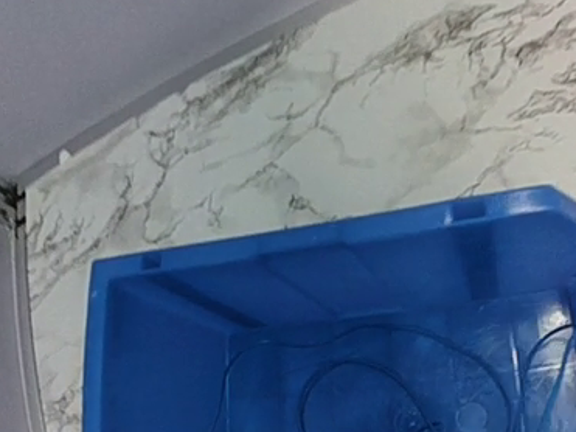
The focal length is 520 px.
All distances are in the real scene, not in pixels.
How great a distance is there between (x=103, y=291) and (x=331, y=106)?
206 mm

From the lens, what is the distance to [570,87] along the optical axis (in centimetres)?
29.5

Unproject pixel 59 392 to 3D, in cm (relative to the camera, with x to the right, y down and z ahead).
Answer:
(-17.9, 13.2, 36.4)

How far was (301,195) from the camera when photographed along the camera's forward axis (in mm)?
342

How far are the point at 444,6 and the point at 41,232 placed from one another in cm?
38.4

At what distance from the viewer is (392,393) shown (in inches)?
10.58

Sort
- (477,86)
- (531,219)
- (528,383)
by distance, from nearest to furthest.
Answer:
(531,219) → (528,383) → (477,86)

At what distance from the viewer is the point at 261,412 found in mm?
294

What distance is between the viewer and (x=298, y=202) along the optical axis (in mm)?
341

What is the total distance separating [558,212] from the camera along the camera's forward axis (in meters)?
0.169

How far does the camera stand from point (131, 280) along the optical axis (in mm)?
235

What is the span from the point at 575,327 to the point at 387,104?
18.8 cm

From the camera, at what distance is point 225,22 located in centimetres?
41.8

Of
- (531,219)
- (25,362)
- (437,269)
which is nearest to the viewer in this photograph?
(531,219)

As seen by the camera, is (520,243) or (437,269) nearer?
(520,243)

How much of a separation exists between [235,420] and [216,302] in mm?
84

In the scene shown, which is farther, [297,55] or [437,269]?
[297,55]

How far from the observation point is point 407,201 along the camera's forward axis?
0.311 m

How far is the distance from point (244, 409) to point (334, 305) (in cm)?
8.9

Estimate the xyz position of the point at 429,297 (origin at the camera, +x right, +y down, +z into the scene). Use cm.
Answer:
(7.2, 4.2, 25.8)

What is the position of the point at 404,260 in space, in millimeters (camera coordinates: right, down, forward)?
(47, 18, 210)

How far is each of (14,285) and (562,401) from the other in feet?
1.579

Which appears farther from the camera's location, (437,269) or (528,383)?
(528,383)
